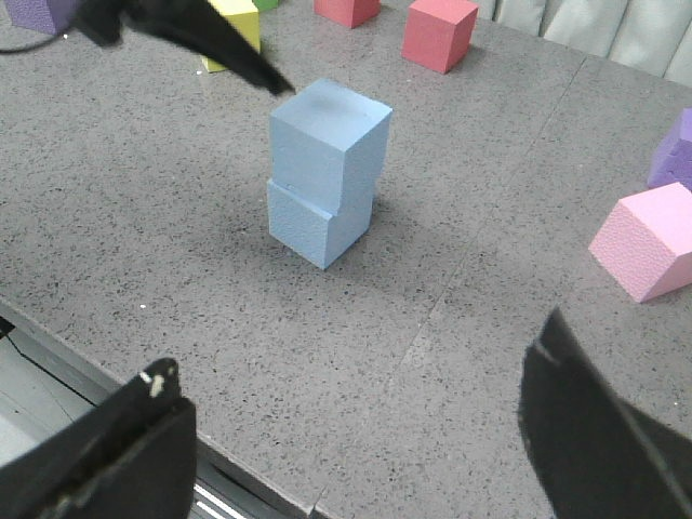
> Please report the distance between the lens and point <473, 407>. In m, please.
0.35m from the camera.
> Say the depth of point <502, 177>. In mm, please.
The camera is 506mm from point <502, 177>.
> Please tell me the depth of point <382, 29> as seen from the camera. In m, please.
It's 0.67m away.
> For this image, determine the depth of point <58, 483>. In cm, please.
Approximately 7cm.
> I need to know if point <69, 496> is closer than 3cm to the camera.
no
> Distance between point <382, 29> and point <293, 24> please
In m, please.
Just about 0.11m.
